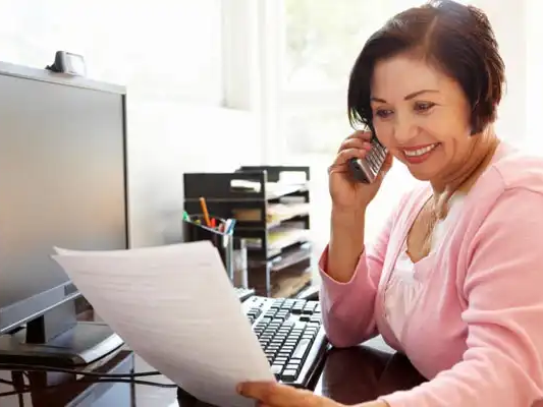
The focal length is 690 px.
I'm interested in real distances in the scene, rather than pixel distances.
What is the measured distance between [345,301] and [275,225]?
0.88 m

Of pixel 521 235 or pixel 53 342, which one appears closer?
pixel 521 235

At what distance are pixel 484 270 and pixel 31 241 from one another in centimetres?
60

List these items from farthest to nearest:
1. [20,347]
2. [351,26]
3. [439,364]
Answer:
[351,26]
[20,347]
[439,364]

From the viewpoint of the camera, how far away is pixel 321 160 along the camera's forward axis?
241 centimetres

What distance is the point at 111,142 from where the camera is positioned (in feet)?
3.92

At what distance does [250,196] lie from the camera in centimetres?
174

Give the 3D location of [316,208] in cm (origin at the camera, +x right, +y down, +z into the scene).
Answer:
(15, 2, 235)

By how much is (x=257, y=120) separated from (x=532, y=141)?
92 centimetres

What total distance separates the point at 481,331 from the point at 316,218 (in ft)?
5.48

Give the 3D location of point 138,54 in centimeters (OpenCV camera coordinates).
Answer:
(-33, -37, 172)

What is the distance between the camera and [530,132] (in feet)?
6.81

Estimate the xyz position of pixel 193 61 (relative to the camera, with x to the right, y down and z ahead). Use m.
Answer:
(-0.24, -0.43, 2.10)

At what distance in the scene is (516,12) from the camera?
6.68 ft

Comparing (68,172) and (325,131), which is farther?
(325,131)

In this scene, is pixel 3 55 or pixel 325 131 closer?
pixel 3 55

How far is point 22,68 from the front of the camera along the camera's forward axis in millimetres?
921

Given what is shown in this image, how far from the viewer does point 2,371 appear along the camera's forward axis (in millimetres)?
941

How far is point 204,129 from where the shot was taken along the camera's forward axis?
2036 millimetres

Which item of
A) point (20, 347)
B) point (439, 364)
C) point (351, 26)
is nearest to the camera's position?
point (439, 364)

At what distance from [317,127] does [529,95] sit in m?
0.71

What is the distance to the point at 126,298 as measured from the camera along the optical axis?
59cm

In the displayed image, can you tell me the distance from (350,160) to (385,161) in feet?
0.27
